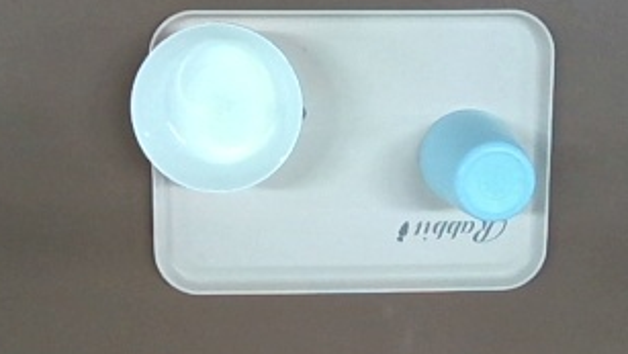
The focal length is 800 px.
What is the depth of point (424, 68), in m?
0.604
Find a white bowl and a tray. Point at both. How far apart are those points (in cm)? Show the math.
White bowl: pixel (217, 93), depth ≈ 58.1 cm
Tray: pixel (346, 219), depth ≈ 61.8 cm
Offset across the image ≈ 13.8 cm
Depth offset = 61.8 - 58.1 = 3.7 cm
Straight-line distance = √(offset across the image² + depth offset²) = √(13.8² + 3.7²) = 14.3 cm
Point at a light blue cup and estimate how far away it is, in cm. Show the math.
Location: (477, 168)
Opposite edges: (444, 201), (509, 135)
Size in pixels = √((509 - 444)² + (201 - 135)²) = 93 px
Real size ≈ 6.4 cm
Distance = focal length × real size / size in pixels = 800 × 6.4 / 93 = 55.1 cm
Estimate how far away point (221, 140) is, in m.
0.586
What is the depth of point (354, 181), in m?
0.614
